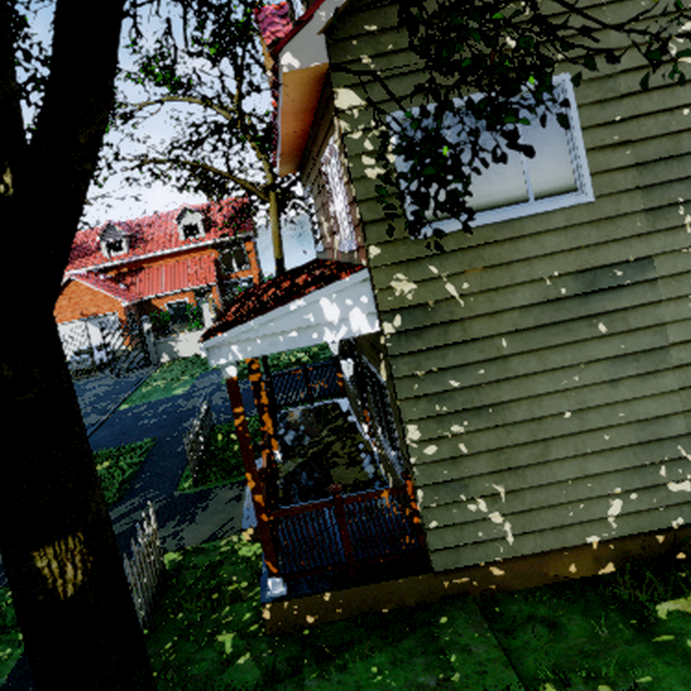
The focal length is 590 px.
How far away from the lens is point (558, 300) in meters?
6.91

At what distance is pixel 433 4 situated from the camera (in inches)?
244

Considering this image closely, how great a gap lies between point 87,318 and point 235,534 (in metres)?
31.9

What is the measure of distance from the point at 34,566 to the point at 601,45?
711 cm

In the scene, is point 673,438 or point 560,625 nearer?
point 560,625

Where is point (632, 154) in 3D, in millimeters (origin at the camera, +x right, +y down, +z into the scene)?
(3034, -2107, 6738)

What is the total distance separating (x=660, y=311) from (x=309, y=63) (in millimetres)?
4655

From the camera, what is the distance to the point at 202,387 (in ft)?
72.0

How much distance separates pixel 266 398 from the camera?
37.3 feet

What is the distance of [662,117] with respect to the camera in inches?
265

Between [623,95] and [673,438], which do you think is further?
[673,438]

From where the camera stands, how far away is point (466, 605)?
7.17 meters

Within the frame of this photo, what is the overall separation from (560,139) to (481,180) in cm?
96

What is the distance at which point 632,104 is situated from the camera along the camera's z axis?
6.66 meters

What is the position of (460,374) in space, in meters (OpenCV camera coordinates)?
(1.21, 0.27, 6.90)

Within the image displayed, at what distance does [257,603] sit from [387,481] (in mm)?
2888

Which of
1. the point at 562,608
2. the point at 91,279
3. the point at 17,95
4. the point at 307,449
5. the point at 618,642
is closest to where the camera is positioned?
the point at 17,95

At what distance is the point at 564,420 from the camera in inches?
281

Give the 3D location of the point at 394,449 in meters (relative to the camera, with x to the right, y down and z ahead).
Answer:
(0.59, 1.37, 8.50)

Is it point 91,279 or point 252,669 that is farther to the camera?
point 91,279

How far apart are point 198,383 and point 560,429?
1762 centimetres

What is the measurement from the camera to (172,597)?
832 centimetres

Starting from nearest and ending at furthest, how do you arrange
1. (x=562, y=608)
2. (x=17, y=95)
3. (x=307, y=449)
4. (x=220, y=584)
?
(x=17, y=95), (x=562, y=608), (x=220, y=584), (x=307, y=449)
